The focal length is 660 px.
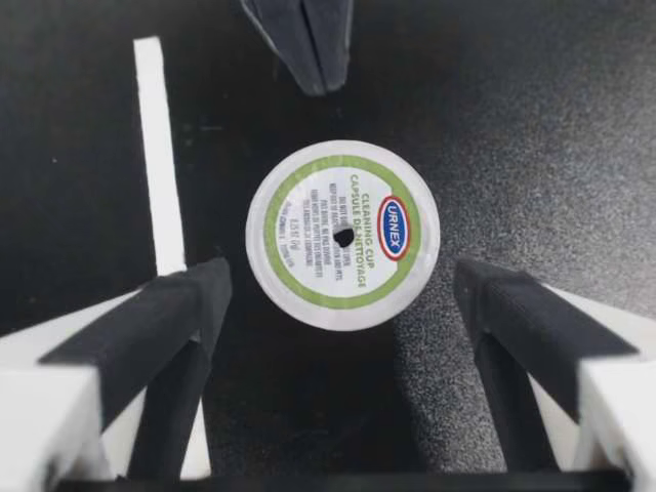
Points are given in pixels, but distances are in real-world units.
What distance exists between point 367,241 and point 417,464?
7.0cm

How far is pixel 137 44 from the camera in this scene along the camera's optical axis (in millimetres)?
213

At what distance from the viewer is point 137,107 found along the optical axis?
0.210 meters

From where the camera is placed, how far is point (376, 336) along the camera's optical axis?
0.641ft

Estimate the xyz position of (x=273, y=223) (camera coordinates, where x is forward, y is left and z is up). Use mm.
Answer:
(168, 19, 5)

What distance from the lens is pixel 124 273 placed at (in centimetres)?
20.1

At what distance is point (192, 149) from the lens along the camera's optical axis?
20.7cm

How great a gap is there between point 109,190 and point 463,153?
11.2cm

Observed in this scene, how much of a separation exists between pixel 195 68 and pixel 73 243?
6.8 cm

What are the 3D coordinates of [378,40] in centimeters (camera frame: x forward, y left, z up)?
(21.2, -1.0, 6.6)

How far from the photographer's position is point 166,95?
0.210m

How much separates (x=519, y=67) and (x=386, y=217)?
0.260 feet

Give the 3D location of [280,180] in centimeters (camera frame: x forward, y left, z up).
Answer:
(17.0, 1.8, 1.6)

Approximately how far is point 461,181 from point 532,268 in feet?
0.111

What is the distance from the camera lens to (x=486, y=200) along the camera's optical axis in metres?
0.202

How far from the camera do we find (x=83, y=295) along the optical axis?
0.657 feet

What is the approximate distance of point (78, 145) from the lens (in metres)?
0.209

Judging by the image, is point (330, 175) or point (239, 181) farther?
point (239, 181)

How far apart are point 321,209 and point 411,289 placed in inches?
1.21

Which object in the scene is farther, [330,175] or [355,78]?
[355,78]
